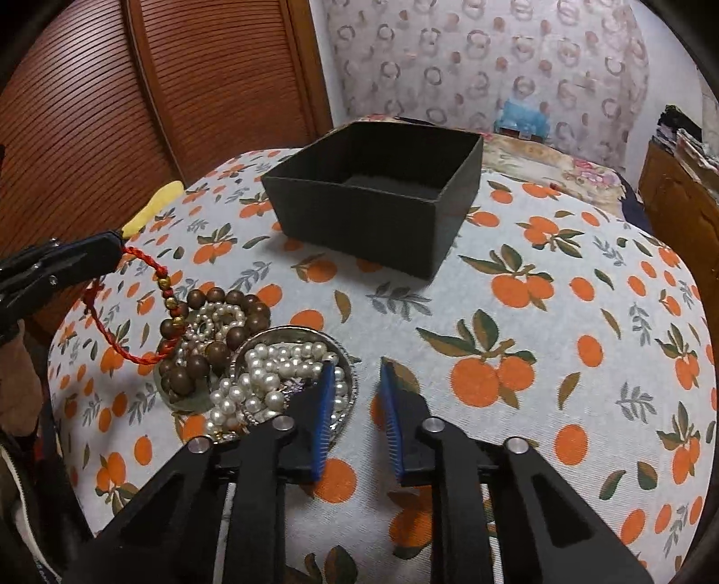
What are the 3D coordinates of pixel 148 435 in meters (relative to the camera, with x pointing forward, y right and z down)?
(0.124, -0.133, 0.084)

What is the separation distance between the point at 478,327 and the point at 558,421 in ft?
0.226

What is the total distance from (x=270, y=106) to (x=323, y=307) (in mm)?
1178

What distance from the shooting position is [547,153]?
878 mm

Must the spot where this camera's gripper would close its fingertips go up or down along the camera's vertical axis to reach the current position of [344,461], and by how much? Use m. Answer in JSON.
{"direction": "down", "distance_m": 0.035}

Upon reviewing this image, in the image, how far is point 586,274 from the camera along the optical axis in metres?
0.149

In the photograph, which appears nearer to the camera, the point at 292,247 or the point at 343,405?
the point at 343,405

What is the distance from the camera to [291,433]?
0.072m

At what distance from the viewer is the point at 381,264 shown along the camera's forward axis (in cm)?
17.9

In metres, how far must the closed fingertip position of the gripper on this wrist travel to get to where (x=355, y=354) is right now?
0.017

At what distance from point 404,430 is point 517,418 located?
2.72 inches

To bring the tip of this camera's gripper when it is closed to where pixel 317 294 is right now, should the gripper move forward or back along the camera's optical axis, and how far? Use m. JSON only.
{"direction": "forward", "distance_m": 0.044}

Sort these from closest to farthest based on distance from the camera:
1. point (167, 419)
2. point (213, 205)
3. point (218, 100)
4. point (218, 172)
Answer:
point (167, 419) < point (213, 205) < point (218, 172) < point (218, 100)

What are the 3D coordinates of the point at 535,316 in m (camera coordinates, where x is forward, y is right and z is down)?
(0.138, 0.104, 0.008)

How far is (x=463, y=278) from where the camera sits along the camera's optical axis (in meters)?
0.164

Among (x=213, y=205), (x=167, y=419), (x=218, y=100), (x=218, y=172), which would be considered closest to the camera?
(x=167, y=419)

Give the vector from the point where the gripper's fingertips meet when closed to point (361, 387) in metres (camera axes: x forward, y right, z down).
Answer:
(0.002, 0.000, 0.005)

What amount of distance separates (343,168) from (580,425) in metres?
0.273

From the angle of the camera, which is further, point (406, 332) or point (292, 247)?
point (292, 247)

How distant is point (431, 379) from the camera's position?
0.421 ft

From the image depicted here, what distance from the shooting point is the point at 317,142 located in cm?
20.5

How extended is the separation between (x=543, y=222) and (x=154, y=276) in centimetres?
36.7

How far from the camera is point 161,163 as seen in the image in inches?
25.98

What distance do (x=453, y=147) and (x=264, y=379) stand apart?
0.223 metres

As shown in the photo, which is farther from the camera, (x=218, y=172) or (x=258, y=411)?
(x=218, y=172)

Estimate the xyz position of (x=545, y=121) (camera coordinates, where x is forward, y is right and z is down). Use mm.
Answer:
(1203, 1233, -1196)

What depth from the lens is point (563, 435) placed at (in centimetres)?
9.5
